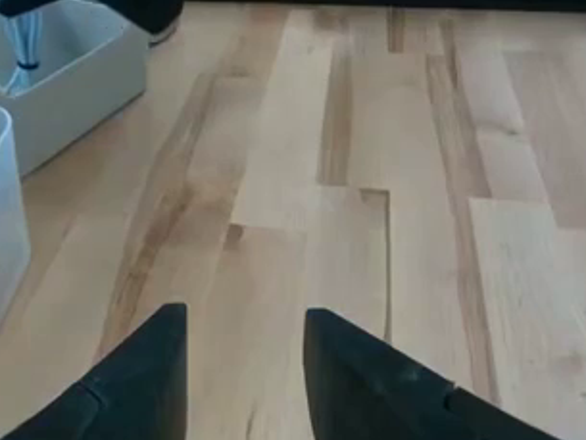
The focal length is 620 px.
Would you say the surface at (308, 131) or the surface at (396, 421) is farther from the camera?
Answer:
The surface at (308, 131).
Would you say the surface at (390, 123) lies more than 0.3 meters from where the camera is?
Answer:
Yes.
Farther one, the surface at (122, 421) or the surface at (390, 83)?
Answer:
The surface at (390, 83).
What's the camera depth reading for the surface at (331, 202) (m)?
Answer:
0.372 meters.
Range to the surface at (500, 366) (m)?
Answer:
0.283 meters.
